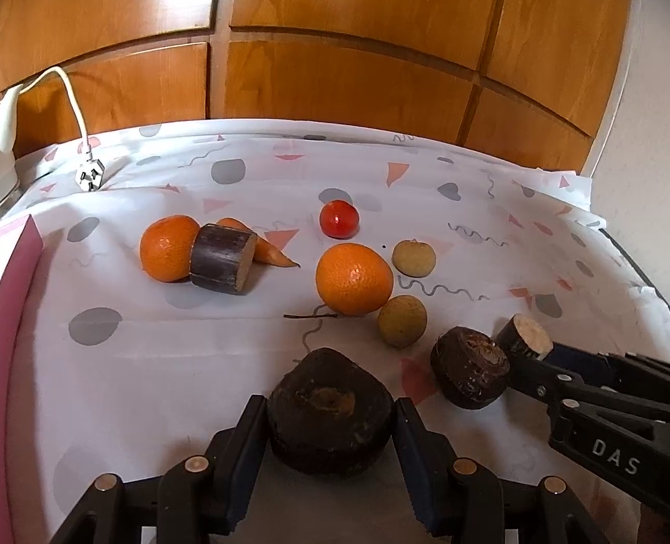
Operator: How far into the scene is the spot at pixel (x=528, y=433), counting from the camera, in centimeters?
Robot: About 12.3 cm.
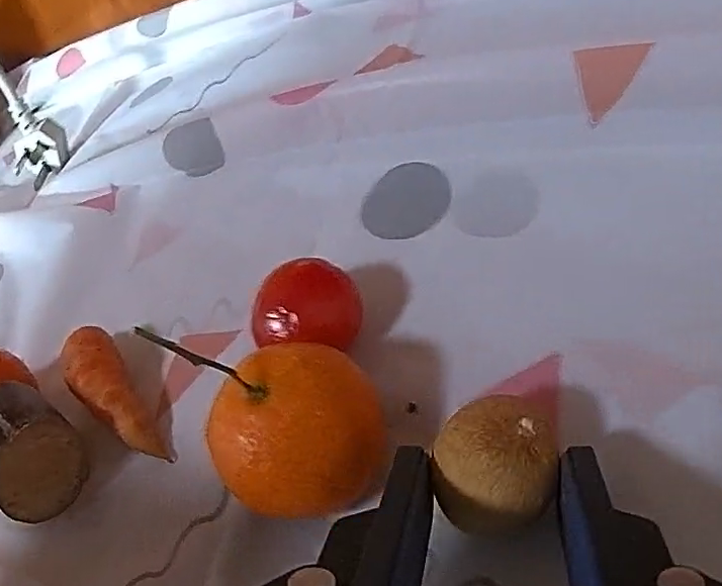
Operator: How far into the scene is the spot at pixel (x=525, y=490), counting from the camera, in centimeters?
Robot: About 10.5 cm.
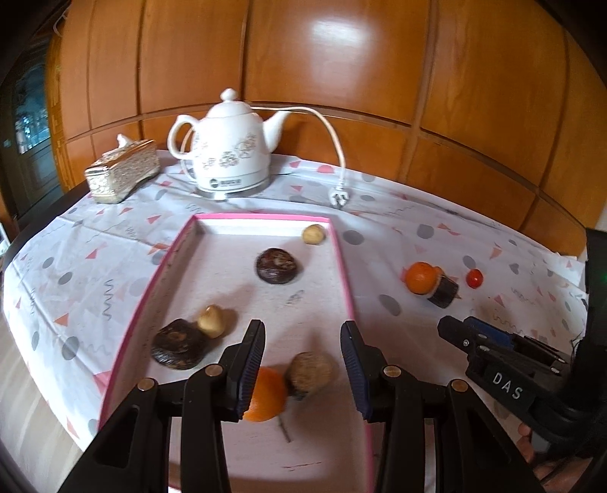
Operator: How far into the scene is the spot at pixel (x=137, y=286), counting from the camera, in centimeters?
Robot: About 22.6 cm.
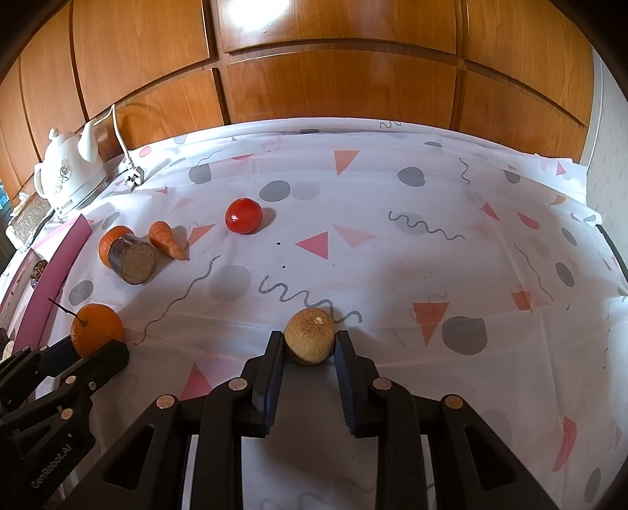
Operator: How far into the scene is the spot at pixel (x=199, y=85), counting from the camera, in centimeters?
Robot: About 28.3 cm.
